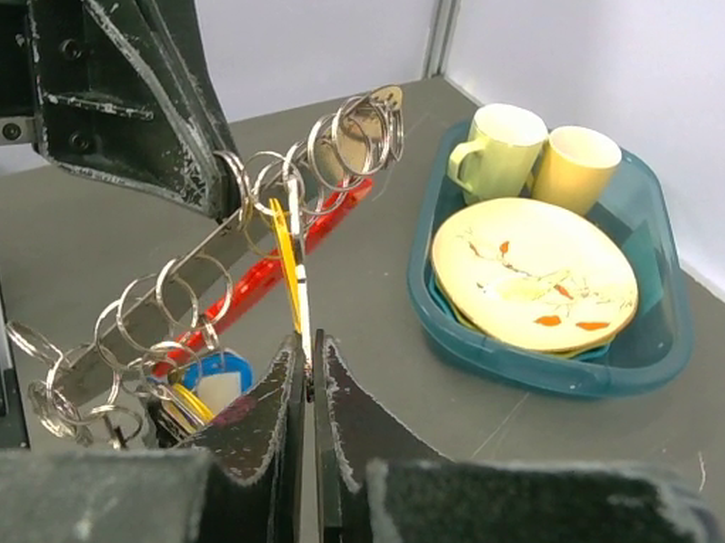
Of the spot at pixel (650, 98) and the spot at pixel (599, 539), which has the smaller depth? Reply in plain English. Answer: The spot at pixel (599, 539) is nearer.
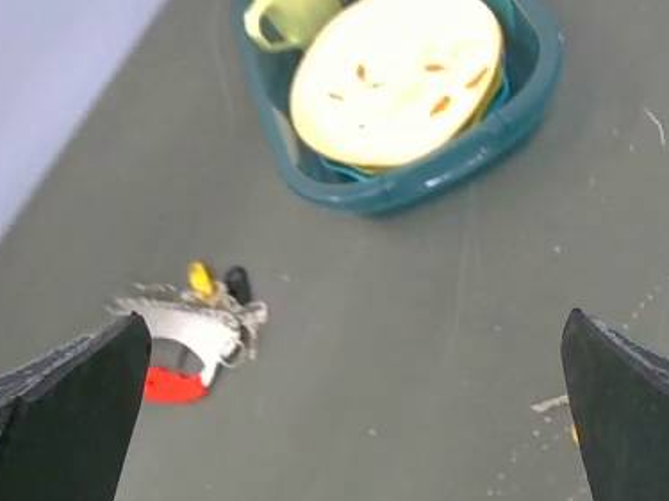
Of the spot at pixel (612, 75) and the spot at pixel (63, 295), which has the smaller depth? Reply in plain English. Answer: The spot at pixel (612, 75) is nearer.
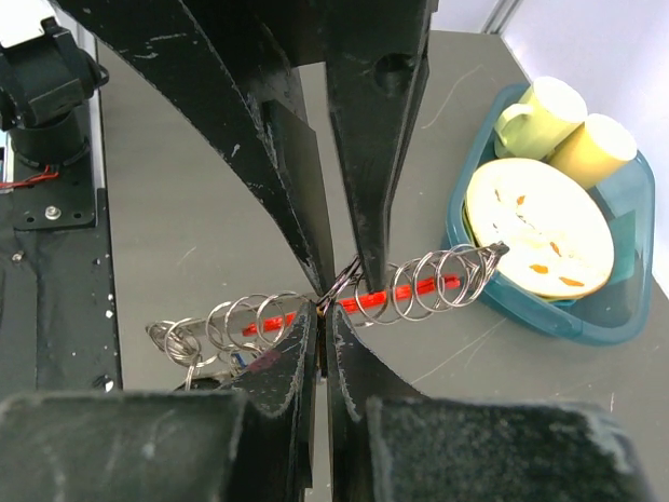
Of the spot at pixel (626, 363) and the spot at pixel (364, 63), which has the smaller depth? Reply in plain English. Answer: The spot at pixel (364, 63) is nearer.
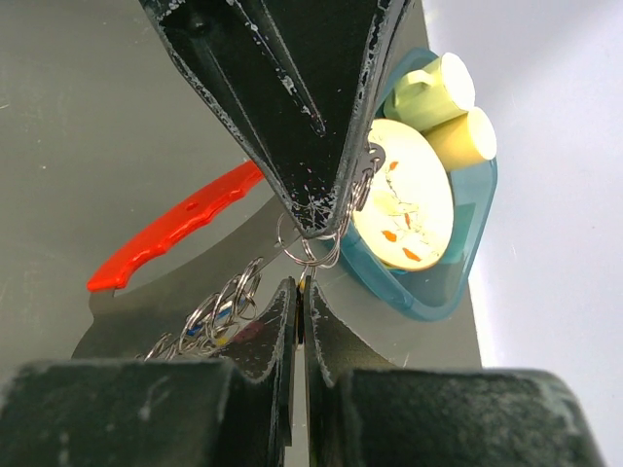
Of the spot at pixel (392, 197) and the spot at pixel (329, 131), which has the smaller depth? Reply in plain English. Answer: The spot at pixel (329, 131) is nearer.
